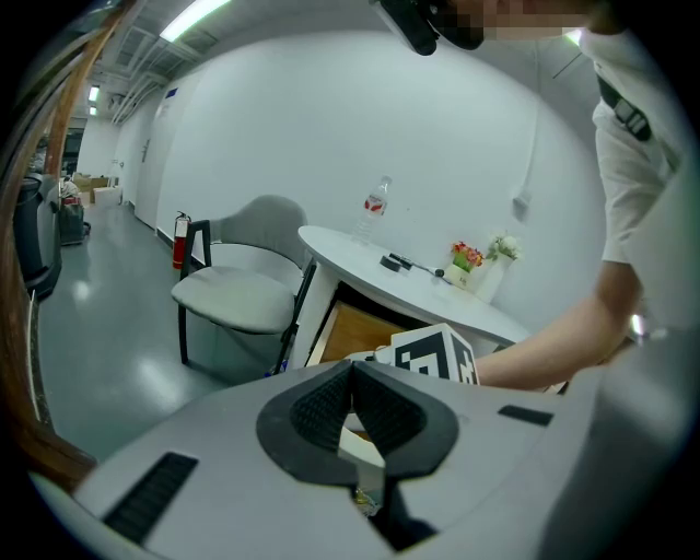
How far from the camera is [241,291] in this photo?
56.2 centimetres

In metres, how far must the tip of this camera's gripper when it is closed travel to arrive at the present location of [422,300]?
0.174

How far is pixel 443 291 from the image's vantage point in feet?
1.297

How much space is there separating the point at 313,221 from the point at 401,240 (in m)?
0.465

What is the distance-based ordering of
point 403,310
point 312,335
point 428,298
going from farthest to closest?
1. point 312,335
2. point 428,298
3. point 403,310

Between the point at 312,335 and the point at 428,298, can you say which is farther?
the point at 312,335

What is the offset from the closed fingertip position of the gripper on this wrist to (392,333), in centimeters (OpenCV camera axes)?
(10.0, 8.3, 29.4)

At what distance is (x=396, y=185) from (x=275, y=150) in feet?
2.406

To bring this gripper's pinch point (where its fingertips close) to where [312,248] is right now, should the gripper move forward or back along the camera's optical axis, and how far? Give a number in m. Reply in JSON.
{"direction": "forward", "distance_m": 0.151}

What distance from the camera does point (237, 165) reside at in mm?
847

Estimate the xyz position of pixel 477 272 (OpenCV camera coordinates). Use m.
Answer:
(0.633, -0.034, 0.702)

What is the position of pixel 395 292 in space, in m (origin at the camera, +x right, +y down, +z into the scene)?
(0.063, 0.018, 0.224)

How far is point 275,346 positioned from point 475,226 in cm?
130.8

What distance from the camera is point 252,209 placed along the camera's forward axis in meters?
0.688

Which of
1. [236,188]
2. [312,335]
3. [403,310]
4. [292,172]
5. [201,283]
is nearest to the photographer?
[403,310]

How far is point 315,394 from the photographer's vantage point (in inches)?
2.51

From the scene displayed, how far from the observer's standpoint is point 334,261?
0.776ft

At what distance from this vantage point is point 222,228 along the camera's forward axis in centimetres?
61.2

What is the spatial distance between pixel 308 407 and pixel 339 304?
341 millimetres

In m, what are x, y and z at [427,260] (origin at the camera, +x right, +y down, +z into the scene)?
(0.382, -0.094, 0.771)

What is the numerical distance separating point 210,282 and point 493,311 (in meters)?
1.120

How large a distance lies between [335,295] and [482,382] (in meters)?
0.314

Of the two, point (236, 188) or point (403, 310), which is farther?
point (236, 188)

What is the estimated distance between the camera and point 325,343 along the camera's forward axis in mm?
265

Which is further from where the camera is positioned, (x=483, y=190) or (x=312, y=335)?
(x=483, y=190)

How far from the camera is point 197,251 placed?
110.2cm

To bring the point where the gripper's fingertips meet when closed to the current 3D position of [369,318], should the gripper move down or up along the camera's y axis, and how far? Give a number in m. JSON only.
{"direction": "down", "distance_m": 0.044}
